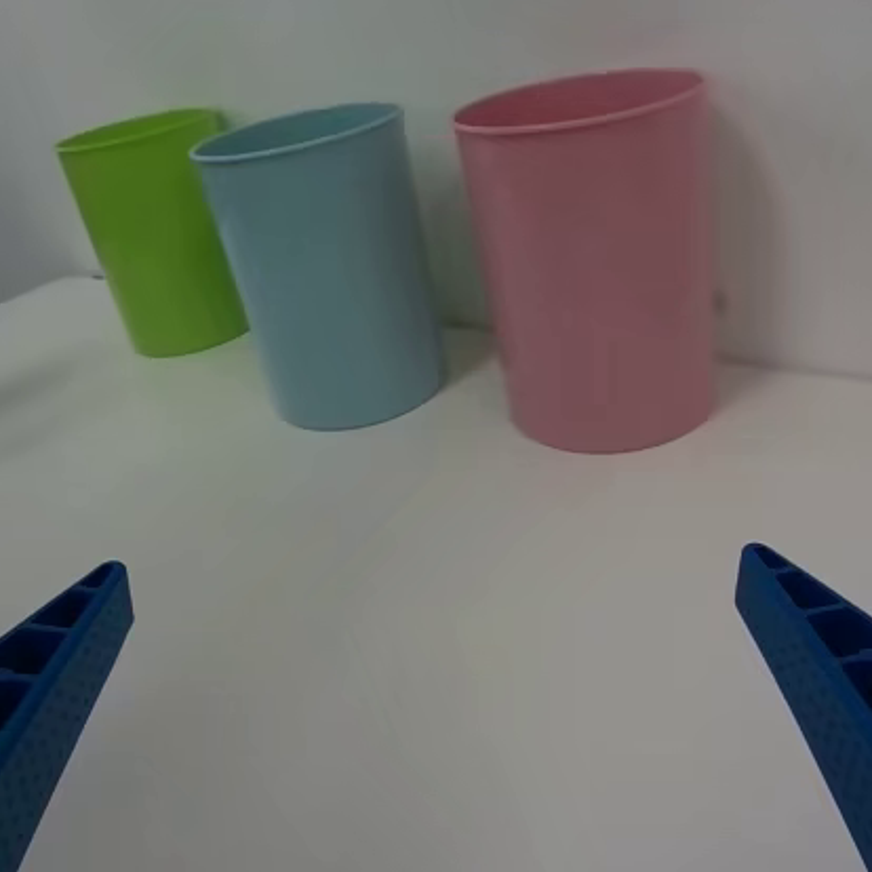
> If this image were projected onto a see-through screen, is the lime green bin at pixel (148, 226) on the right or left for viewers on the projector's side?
Left.
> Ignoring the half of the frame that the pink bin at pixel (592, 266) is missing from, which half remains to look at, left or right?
Right.
